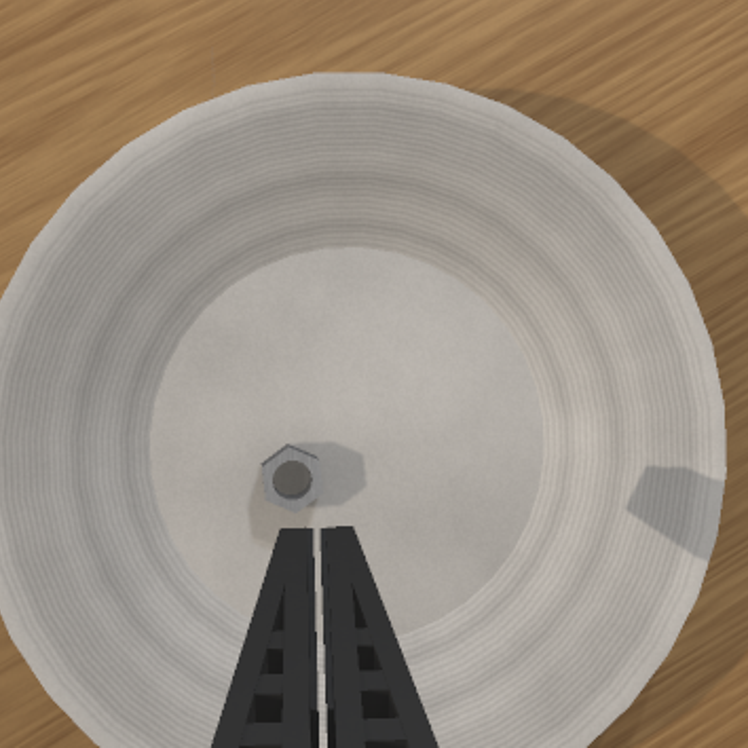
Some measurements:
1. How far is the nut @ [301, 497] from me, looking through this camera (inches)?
roughly 8.4 inches
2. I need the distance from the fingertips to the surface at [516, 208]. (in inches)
roughly 3.7 inches
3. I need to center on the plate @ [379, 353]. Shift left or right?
right
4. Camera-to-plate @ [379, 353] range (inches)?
roughly 8.7 inches
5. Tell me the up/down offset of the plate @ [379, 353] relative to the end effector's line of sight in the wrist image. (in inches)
0.1 inches up
